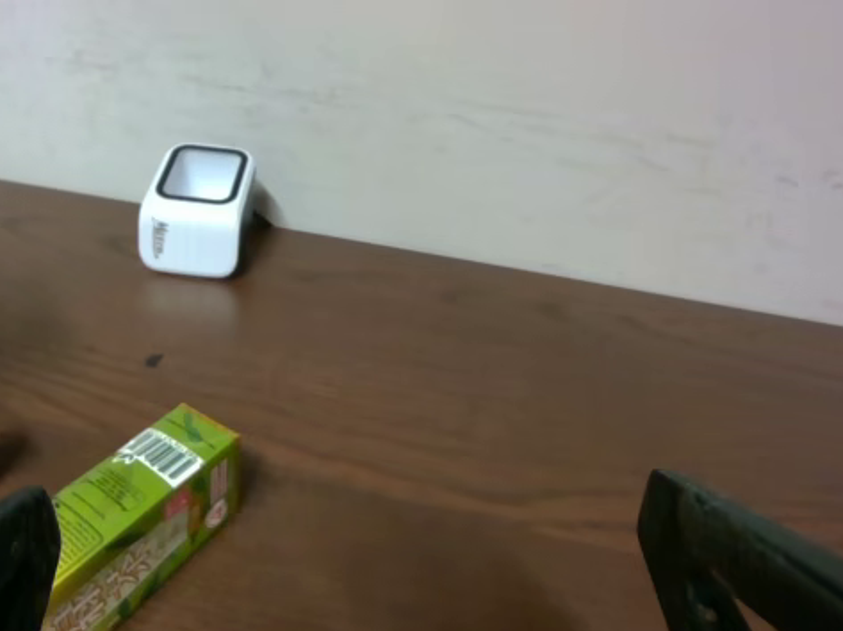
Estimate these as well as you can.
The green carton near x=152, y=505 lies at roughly 22.3 centimetres from the camera.
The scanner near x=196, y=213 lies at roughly 47.5 centimetres from the camera.
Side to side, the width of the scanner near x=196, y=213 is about 8.9 centimetres.
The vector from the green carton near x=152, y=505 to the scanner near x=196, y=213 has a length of 30.2 centimetres.
